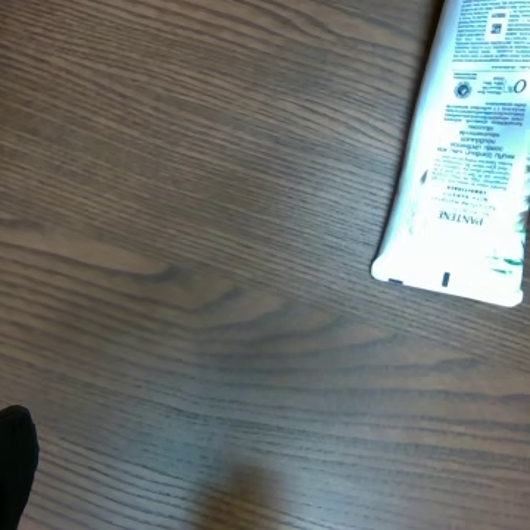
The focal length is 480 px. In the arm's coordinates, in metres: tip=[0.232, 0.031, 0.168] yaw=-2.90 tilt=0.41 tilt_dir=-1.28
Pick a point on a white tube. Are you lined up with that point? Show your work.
White tube: pixel (451, 252)
Where the gripper would land: (283, 310)
Offset right in the picture ≈ 0.084 m
Offset up in the picture ≈ 0.035 m
Picture right, in the arm's axes = (cos(yaw), sin(yaw)) = (cos(-2.90), sin(-2.90)) = (-0.971, -0.239)
Picture up, in the arm's axes = (-sin(yaw), cos(yaw)) = (0.239, -0.971)
Move = offset right × picture right + offset up × picture up = 0.084 × (-0.971, -0.239) + 0.035 × (0.239, -0.971) = (-0.073, -0.054) m
New position = tip + move = (0.232, 0.031) + (-0.073, -0.054) = (0.159, -0.023) m
Distance to move = √((-0.073)² + (-0.054)²) = 0.091 m
Lined up (within 0.02 m)? 0.091 ≥ 0.02, so no
